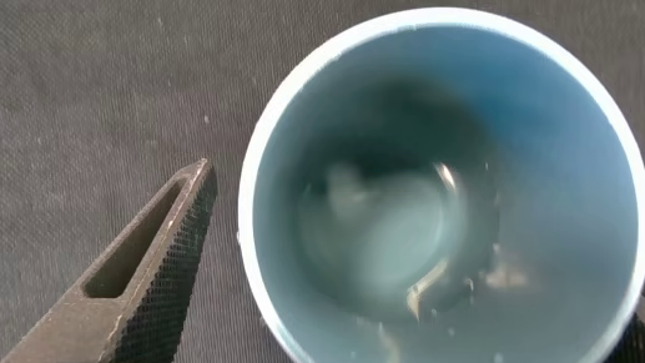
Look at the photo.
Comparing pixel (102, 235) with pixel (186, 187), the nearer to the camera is pixel (186, 187).
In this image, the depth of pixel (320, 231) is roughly 14 cm.
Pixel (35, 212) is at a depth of 17 cm.
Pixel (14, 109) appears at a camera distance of 17 cm.
